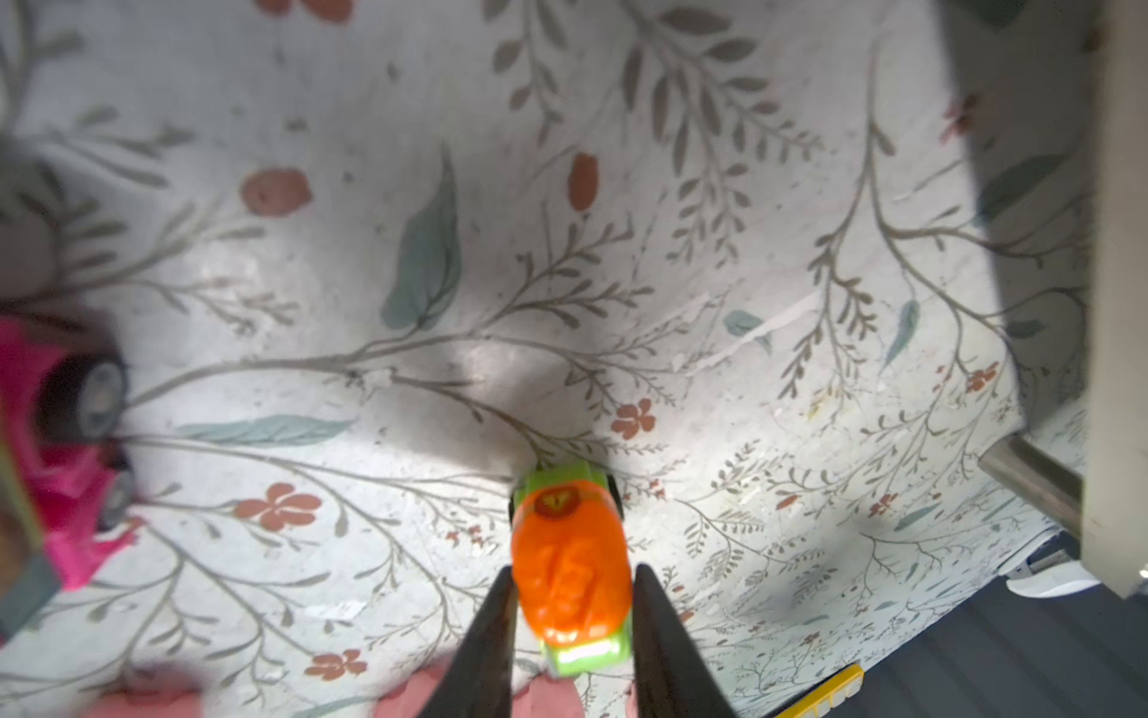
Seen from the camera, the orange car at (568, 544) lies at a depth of 9.1 centimeters.
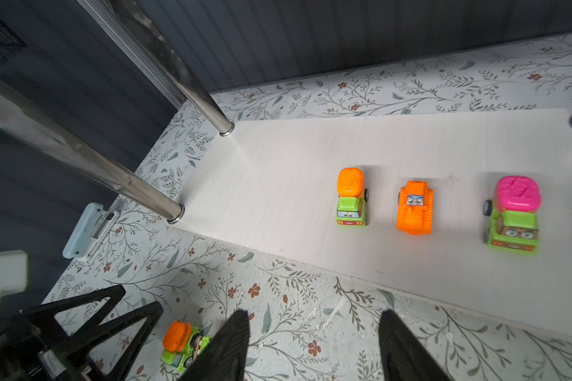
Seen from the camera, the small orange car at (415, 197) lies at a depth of 19.5 centimeters.
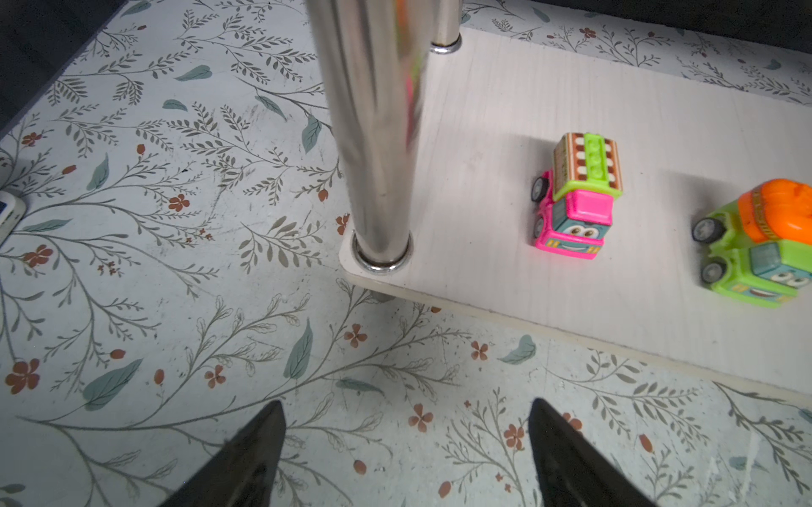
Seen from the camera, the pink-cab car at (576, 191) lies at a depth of 12.8 centimeters.
